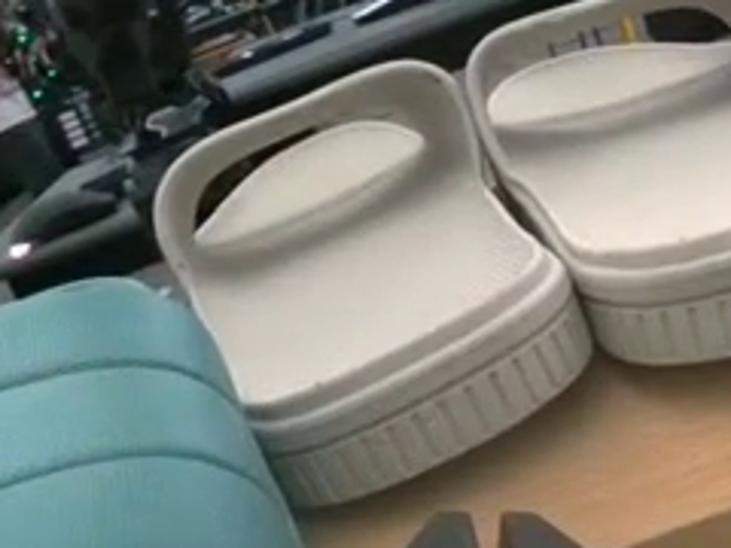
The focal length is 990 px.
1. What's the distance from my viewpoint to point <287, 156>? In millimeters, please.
Approx. 397 mm.
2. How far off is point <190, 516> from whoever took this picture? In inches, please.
Approx. 5.1 in.
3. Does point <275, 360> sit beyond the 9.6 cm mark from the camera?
Yes.
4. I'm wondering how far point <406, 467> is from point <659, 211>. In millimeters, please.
Approx. 79 mm.
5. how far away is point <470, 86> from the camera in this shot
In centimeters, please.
Approx. 30.1 cm.
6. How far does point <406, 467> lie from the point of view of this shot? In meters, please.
Approx. 0.182 m.
